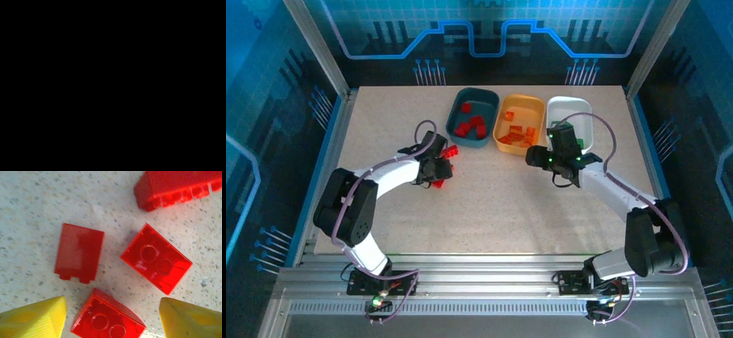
(1) Could you tell me how far apart pixel (90, 302) and the red bricks located at (156, 258) really are?
A) 11.4 cm
B) 6.0 cm
Solution: B
(2) What's the depth to the red bricks located at (156, 258)?
A) 10.6 cm
B) 2.4 cm
C) 5.1 cm
Solution: A
(3) Can you estimate how far pixel (195, 190) is from pixel (34, 305)?
A) 3.9 cm
B) 13.1 cm
C) 7.1 cm
Solution: B
